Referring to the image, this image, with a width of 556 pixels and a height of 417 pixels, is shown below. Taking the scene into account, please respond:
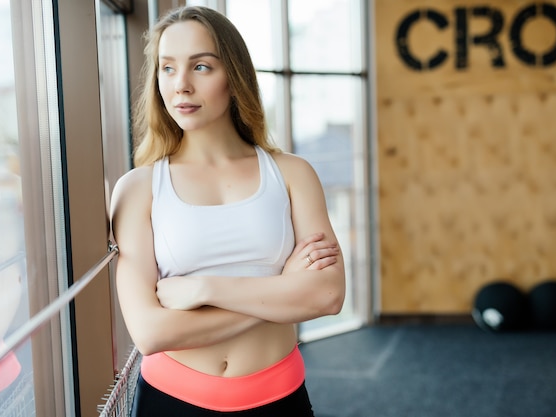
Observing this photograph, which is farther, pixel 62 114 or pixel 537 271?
pixel 537 271

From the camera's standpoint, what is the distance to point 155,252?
1.51m

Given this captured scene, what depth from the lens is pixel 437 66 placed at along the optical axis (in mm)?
5134

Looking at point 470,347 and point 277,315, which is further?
point 470,347

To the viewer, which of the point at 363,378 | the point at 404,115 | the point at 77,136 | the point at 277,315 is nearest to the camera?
the point at 277,315

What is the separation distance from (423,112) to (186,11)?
387cm

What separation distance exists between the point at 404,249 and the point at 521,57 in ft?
5.42

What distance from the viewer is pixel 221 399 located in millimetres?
1433

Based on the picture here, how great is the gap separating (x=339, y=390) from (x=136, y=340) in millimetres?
2702

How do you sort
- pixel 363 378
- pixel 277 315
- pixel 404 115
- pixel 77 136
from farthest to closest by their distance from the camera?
pixel 404 115 > pixel 363 378 > pixel 77 136 > pixel 277 315

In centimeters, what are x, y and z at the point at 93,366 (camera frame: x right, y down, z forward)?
(-50, 43, 189)

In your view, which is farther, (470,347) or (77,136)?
(470,347)

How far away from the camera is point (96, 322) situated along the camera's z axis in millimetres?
1867

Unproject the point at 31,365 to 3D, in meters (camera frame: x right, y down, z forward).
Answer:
(-0.59, 0.38, 1.67)

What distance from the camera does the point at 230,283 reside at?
1.43 meters

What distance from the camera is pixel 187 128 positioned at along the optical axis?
1.52m

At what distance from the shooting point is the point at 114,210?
1543 millimetres

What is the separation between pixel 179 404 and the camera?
1.44 metres

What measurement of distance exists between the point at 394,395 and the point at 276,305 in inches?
104

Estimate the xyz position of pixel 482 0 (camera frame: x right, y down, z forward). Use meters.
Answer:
(1.49, -1.52, 5.06)

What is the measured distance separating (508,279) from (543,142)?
105 centimetres

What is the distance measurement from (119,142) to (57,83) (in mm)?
865

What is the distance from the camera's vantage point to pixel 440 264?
17.2ft
